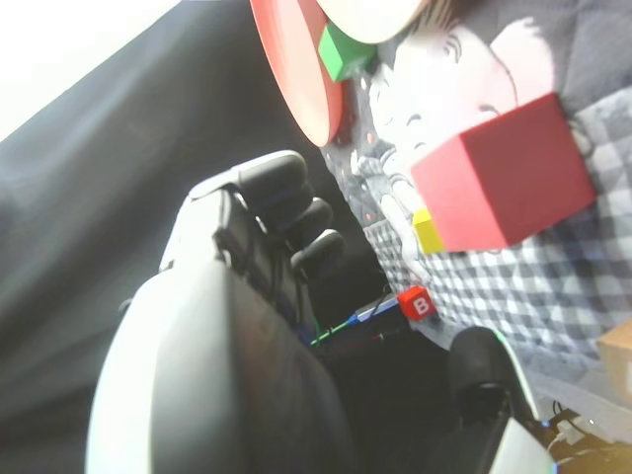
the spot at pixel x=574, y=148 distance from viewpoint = 13 cm
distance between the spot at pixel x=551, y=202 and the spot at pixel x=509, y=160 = 2 cm
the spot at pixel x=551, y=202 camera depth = 13 cm
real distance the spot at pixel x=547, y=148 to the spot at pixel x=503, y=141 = 2 cm
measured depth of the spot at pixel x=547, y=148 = 12 cm
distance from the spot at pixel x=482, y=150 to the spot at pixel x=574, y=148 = 4 cm
